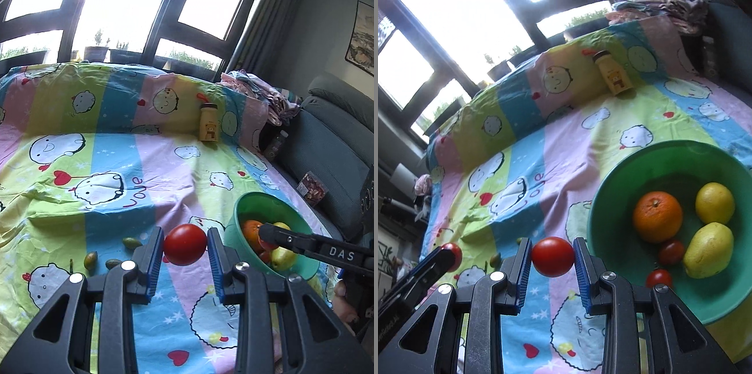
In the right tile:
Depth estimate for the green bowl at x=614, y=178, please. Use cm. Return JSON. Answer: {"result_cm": 20.6}
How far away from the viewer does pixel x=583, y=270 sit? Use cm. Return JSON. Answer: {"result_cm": 8.7}
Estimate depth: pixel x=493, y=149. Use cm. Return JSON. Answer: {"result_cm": 59.2}
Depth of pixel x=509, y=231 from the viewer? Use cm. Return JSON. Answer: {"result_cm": 31.4}
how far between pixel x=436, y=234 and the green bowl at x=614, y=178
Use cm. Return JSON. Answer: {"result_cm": 56.2}
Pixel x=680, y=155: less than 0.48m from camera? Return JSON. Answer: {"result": true}
